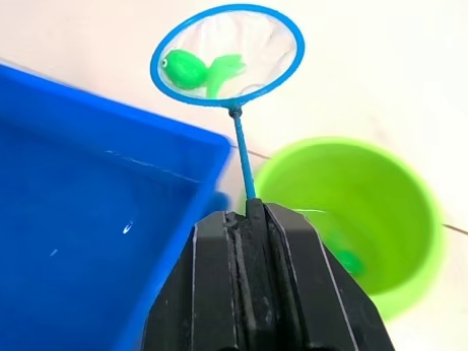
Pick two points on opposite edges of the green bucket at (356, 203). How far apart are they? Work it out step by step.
True size ≈ 10.8 cm
Opposite edges: (294, 143), (433, 279)
Size in the image = √((433 - 294)² + (279 - 143)²) = 194 px
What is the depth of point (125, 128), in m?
0.304
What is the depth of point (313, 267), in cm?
6.5
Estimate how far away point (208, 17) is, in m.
0.207
